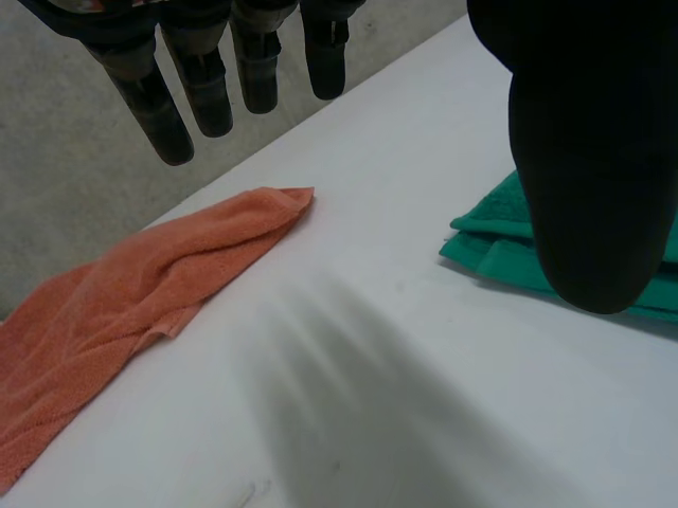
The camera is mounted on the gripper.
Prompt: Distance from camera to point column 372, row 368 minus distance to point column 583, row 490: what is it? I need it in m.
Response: 0.087m

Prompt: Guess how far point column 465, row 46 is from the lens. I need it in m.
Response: 0.650m

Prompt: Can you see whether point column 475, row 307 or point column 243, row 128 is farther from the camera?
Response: point column 243, row 128

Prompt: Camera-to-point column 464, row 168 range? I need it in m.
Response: 0.365m

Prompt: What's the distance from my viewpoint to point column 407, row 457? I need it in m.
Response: 0.192m

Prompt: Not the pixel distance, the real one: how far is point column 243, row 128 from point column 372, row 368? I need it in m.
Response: 0.577m

